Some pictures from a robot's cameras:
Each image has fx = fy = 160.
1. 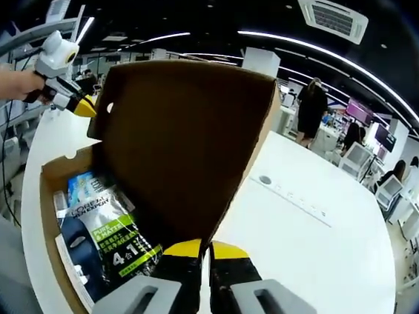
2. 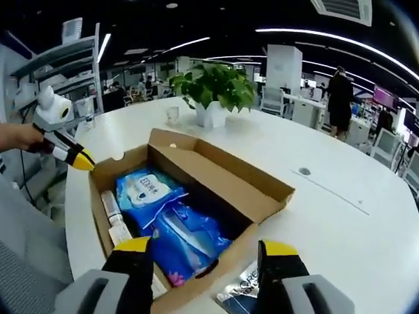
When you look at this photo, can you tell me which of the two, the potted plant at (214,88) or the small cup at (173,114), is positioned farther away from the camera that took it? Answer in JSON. {"result": "small cup"}
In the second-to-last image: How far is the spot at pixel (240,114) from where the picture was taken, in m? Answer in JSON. {"result_m": 0.118}
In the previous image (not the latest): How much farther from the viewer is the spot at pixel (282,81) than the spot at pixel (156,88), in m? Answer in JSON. {"result_m": 5.373}
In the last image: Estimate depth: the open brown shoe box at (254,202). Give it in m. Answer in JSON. {"result_m": 0.228}
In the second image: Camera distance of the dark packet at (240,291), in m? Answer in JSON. {"result_m": 0.149}
